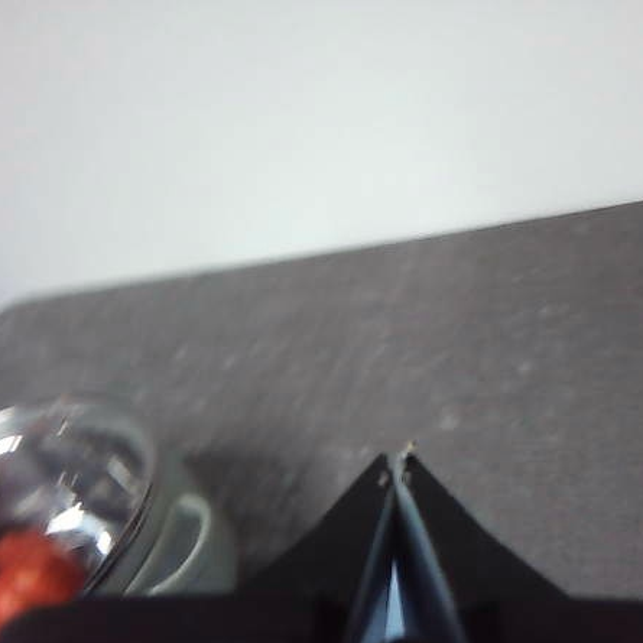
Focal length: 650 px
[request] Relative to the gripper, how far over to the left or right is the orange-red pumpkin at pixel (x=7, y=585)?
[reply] left 23.2 centimetres
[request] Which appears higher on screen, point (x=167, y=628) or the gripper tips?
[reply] the gripper tips
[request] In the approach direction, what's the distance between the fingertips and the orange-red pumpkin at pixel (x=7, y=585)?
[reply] 19.8 centimetres
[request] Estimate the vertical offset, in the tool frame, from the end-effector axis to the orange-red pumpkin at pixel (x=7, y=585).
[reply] down 20.4 centimetres
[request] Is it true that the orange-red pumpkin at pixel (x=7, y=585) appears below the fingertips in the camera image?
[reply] yes
